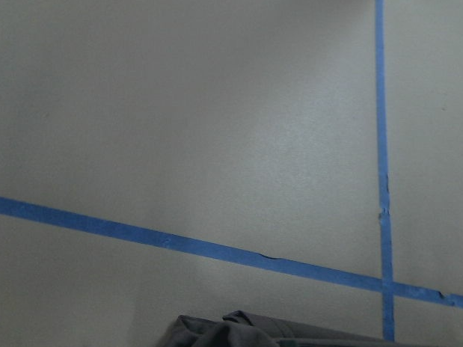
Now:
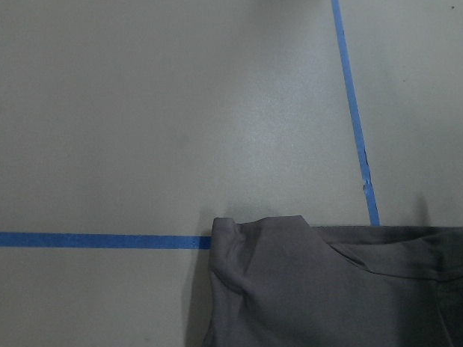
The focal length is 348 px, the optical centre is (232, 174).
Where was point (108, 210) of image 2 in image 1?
[75, 184]
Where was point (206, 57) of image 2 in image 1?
[225, 43]
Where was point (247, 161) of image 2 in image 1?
[248, 160]
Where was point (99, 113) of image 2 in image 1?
[93, 77]
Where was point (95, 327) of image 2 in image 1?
[26, 317]
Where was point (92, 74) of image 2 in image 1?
[95, 36]
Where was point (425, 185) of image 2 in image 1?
[453, 228]
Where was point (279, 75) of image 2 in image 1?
[303, 75]
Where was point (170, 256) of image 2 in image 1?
[136, 251]
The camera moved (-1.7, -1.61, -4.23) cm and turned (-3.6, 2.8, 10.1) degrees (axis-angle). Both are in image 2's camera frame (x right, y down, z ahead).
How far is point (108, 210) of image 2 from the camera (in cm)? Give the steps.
In image 1: (75, 184)
Lens distortion: small
Without the rotation = (75, 184) rotated by (3.6, -2.8, -10.1) degrees = (57, 192)
Parallax in x = 57 - 108 = -51 px
Pixels from centre = 57 - 232 = -175 px
Depth = (focal length * move right - pixels from centre * move ahead) / parallax = (348 * (-1.7) - (-175) * (-4.23)) / (-51) = (-591.6 - 740.25) / (-51) = -1331.85 / (-51) = 26.1 cm
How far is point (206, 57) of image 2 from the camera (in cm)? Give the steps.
In image 1: (225, 43)
Lens distortion: small
Without the rotation = (225, 43) rotated by (3.6, -2.8, -10.1) degrees = (182, 22)
Parallax in y = 22 - 57 = -35 px
Pixels from centre = 22 - 174 = -152 px
Depth = (focal length * move down - pixels from centre * move ahead) / parallax = (348 * (-1.61) - (-152) * (-4.23)) / (-35) = (-560.28 - 642.96) / (-35) = -1203.24 / (-35) = 34.4 cm
